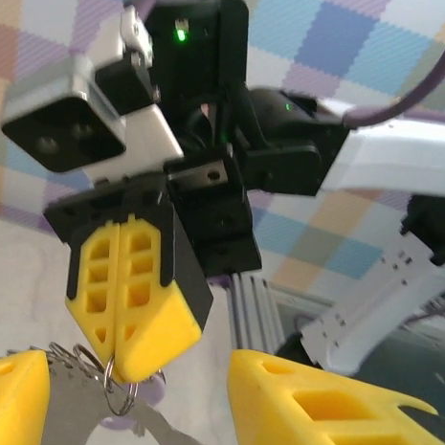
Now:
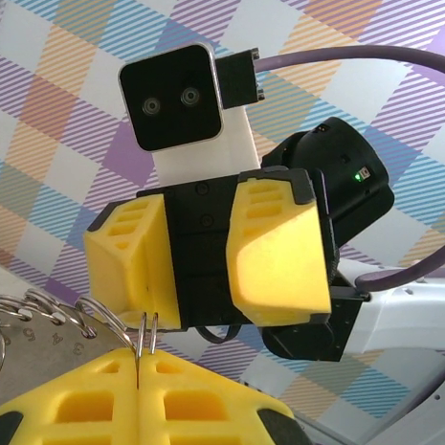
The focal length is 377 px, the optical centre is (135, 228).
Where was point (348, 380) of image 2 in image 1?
[331, 252]
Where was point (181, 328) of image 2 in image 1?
moved
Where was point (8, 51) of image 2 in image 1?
out of view
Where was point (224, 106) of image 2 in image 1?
moved
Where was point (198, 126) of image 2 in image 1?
moved
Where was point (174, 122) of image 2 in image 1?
moved
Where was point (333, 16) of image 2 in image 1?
out of view
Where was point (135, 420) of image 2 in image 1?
on the gripper
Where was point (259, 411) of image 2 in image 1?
on the gripper
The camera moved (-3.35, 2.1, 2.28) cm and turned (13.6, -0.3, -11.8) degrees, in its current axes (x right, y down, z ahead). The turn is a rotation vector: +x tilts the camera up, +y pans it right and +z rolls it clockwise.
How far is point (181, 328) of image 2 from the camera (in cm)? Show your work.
In image 1: it moved, so can't triangulate
Estimated depth ≈ 17.6 cm
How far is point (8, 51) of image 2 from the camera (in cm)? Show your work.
In image 1: out of view, so can't triangulate
Estimated depth ≈ 65.8 cm
